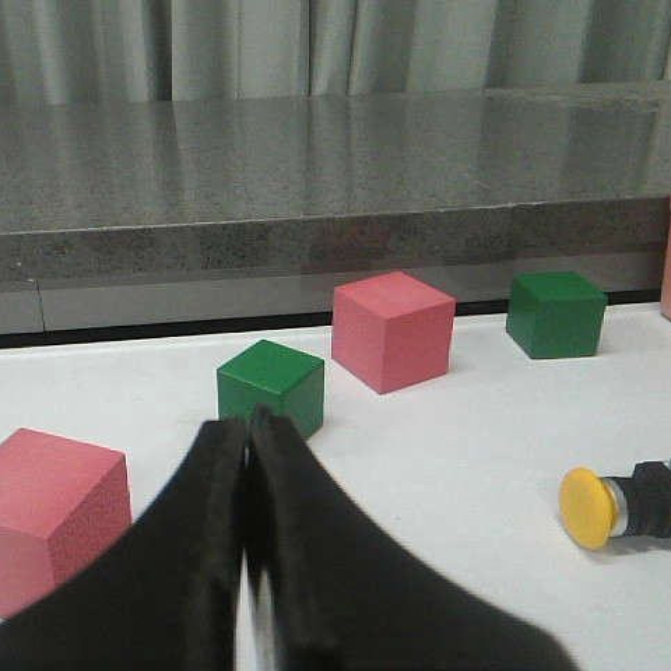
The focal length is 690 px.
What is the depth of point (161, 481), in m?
0.394
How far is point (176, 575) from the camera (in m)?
0.067
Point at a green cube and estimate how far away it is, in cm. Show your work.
Pixel: (271, 385)
Edge pixels: (217, 373), (324, 397)
Size in pixels = sqrt((324 - 217)^2 + (397 - 373)^2) = 110 px
Actual size: about 6.7 cm
Distance = focal length * actual size / size in pixels = 690 * 6.7 / 110 = 42.0 cm
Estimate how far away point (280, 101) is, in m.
0.986
